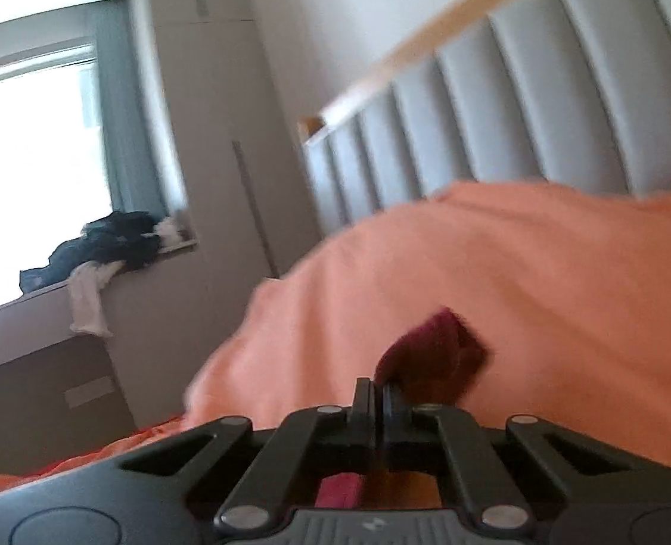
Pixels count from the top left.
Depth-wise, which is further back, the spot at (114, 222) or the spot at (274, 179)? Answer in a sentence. The spot at (274, 179) is the more distant one.
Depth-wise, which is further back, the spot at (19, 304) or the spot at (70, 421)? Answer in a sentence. The spot at (70, 421) is the more distant one.
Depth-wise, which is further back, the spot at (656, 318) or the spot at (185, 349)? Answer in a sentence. The spot at (185, 349) is the more distant one.
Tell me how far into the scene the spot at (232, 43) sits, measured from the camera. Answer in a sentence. It's 1.86 metres away.
